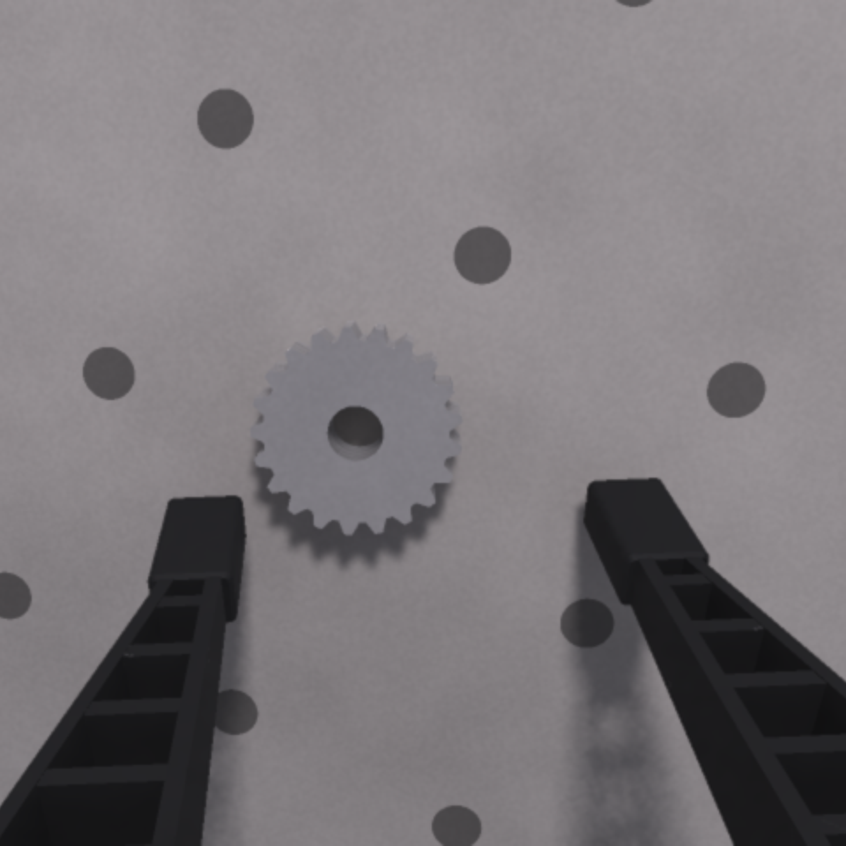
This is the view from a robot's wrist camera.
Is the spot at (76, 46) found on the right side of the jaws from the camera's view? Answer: Nope.
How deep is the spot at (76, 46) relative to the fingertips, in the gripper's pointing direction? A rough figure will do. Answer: About 3 cm.
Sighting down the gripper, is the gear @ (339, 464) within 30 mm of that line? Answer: Yep.
